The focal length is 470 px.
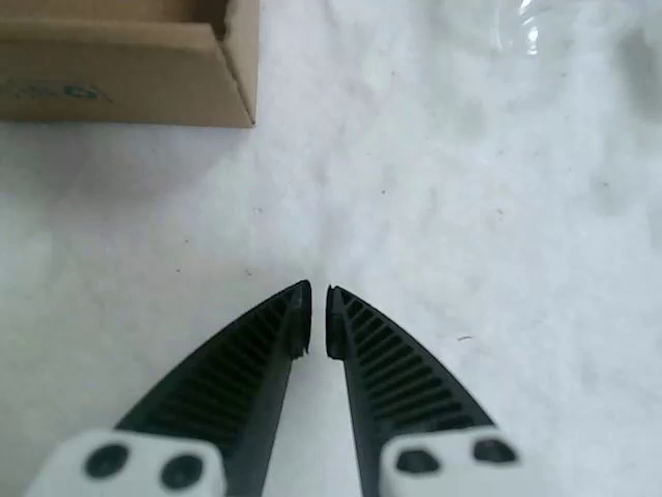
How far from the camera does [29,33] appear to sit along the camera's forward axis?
8.9 cm

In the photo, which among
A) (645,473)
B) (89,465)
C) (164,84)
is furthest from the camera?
(645,473)

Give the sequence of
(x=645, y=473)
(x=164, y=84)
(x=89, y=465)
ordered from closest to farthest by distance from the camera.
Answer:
(x=89, y=465)
(x=164, y=84)
(x=645, y=473)

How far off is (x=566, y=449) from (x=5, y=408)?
17.7 cm

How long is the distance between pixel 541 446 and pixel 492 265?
2.38 inches

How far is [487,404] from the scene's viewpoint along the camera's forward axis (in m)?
0.152

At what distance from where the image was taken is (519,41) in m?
0.159

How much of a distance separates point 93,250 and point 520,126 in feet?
0.477

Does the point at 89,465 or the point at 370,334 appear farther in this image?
the point at 370,334

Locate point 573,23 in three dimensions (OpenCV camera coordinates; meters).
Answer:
(0.080, -0.078, 0.161)

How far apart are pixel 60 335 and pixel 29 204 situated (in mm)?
42

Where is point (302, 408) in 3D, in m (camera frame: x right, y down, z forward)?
(-0.012, 0.051, 0.151)

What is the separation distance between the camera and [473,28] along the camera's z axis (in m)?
0.158

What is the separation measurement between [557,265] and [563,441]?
0.057m

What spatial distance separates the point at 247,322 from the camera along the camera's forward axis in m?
0.115

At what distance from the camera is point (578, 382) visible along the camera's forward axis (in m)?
0.155

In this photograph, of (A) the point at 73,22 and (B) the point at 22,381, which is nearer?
(A) the point at 73,22

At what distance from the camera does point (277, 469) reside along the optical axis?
14.9 cm

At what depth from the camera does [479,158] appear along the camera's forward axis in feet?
0.517

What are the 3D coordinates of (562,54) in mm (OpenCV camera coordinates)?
(76, -67, 161)

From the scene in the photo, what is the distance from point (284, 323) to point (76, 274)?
7.6 centimetres

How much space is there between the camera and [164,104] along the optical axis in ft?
0.416

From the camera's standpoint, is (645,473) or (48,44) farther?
(645,473)
